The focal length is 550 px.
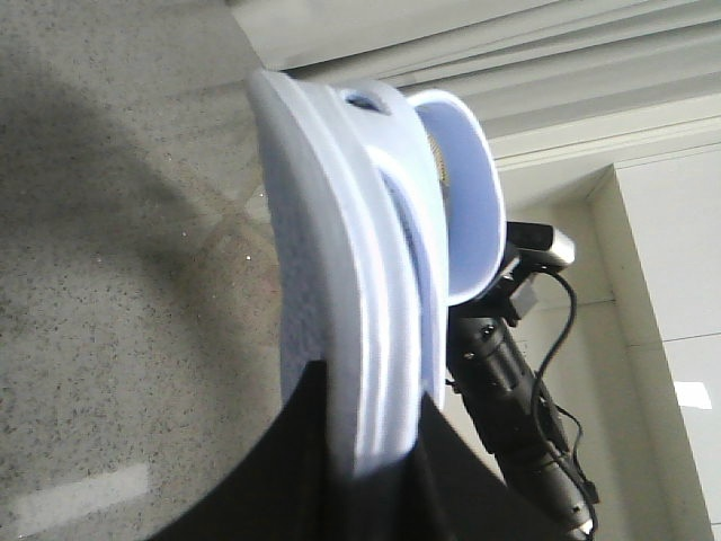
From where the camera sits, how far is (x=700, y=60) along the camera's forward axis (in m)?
1.22

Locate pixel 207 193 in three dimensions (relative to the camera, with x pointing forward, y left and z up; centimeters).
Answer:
(56.4, 15.6, 5.6)

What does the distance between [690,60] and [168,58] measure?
115.5 cm

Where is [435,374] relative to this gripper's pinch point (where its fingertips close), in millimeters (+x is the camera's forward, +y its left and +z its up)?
(9, -17, 5)

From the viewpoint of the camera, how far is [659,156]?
1576 millimetres

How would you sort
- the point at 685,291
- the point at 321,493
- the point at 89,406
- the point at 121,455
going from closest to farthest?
the point at 321,493 → the point at 89,406 → the point at 121,455 → the point at 685,291

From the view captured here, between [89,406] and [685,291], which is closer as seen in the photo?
[89,406]

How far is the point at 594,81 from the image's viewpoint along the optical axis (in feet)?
4.10

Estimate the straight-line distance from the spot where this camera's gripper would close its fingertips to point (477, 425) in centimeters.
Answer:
34.6

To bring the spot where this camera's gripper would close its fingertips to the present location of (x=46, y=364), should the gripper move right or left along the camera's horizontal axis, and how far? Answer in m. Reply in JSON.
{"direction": "left", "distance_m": 0.173}

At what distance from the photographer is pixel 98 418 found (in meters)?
0.34

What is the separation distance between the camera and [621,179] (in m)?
1.58

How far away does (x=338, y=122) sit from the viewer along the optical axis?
0.353ft

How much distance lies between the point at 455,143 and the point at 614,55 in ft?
3.51

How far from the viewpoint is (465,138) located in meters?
0.28

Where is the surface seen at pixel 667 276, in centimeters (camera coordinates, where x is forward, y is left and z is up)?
(149.5, -81.7, -7.6)

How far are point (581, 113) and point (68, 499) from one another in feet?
4.43

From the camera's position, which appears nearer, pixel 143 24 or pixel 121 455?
pixel 121 455

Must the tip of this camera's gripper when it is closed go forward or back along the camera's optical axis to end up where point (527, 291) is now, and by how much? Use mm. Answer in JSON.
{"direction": "forward", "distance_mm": 248}

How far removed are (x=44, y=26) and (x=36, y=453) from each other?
0.26 meters

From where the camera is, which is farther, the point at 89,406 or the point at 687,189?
the point at 687,189

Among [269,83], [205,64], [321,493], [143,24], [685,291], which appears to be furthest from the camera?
[685,291]

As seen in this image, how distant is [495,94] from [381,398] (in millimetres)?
1251

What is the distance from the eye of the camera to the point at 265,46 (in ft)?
2.69

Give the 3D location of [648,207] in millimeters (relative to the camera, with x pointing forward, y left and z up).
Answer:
(1549, -794, 111)

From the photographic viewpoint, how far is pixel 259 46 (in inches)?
32.26

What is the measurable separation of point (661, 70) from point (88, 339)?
130.3cm
